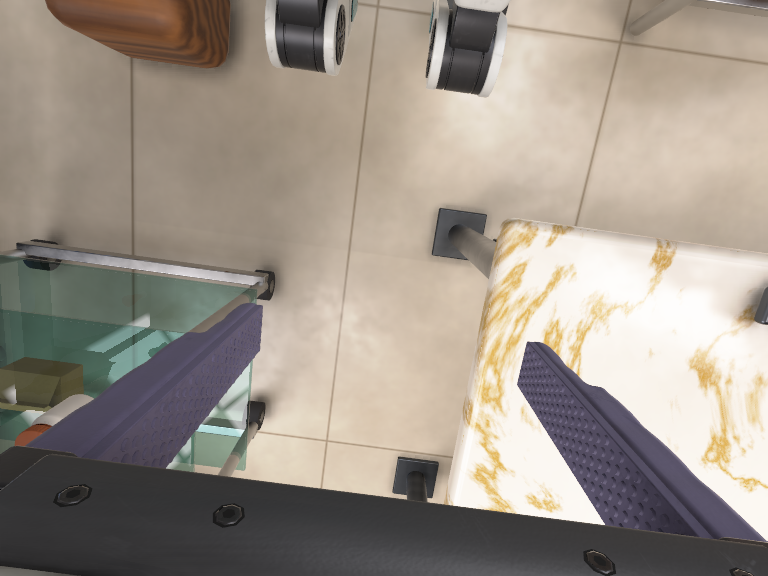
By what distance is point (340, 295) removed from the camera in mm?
1187

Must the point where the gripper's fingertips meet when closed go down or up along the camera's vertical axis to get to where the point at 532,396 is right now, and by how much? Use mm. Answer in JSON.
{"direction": "down", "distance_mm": 20}

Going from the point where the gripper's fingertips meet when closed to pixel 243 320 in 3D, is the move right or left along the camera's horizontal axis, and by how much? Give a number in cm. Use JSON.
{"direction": "left", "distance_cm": 6.4}

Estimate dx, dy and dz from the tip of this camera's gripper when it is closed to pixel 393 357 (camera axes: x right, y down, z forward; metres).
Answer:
(0.024, 0.176, 1.023)

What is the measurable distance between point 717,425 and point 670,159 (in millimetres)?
907

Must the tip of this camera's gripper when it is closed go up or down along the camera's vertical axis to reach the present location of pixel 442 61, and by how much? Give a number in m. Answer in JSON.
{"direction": "up", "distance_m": 0.379}

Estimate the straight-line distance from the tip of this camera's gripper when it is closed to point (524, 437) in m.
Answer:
0.295

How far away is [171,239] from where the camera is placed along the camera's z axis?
3.798ft

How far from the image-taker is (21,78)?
106.6 cm

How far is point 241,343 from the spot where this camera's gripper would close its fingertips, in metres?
0.071

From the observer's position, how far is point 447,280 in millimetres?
1171

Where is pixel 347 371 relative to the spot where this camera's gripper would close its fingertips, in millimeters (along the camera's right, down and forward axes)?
(-113, 220, 1036)

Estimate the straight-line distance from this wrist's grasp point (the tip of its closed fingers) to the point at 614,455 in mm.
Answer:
107

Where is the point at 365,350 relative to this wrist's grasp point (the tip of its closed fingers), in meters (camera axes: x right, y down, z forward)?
(-0.058, 0.155, 1.019)

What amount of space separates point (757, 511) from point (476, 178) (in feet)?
2.812

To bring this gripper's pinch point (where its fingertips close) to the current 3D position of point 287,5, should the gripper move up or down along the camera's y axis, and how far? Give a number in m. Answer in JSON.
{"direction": "up", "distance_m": 0.441}

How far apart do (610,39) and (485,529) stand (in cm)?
127.0

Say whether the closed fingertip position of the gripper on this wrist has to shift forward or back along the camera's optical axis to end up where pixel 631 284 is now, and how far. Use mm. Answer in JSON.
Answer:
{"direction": "forward", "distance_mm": 186}

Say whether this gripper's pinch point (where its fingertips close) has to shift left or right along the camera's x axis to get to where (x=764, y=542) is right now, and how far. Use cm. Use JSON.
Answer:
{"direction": "right", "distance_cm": 7.6}

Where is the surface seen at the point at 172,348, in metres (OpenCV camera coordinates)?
(-0.072, 0.021, 0.142)
